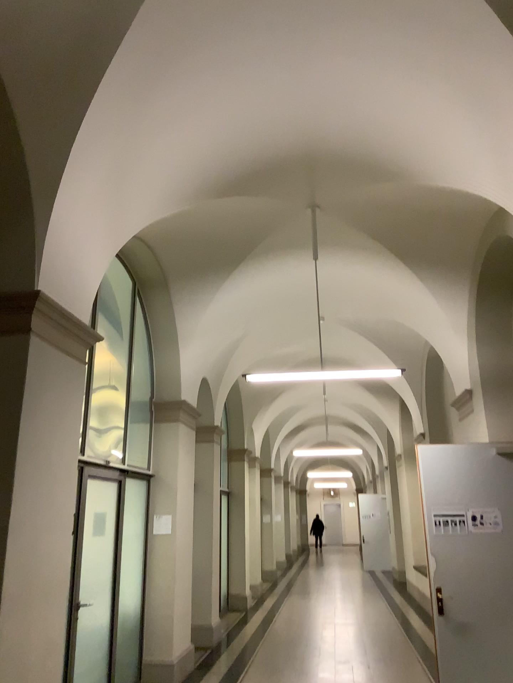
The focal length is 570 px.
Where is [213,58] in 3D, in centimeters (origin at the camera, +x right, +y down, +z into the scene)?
(-27, -182, 375)

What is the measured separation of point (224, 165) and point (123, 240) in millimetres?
1067

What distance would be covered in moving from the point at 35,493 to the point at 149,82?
8.89ft

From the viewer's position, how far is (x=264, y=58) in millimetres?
3848

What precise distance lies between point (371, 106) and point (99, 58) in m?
1.98

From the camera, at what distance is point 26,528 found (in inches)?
132

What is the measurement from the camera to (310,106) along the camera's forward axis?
433 cm

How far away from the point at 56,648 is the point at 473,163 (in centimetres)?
430

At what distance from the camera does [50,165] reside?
139 inches

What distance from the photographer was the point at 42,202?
3.56 meters

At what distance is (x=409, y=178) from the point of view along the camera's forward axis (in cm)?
488

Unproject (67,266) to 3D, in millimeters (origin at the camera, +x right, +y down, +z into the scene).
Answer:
(-1282, -459, 3869)

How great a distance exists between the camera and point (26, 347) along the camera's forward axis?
3.39 metres

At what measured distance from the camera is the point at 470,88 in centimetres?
363

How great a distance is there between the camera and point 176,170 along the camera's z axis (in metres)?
4.54

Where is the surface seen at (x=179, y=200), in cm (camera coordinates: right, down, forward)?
(-67, -117, 497)

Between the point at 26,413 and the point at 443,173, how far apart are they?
3.53 metres

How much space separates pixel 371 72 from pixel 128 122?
169 cm
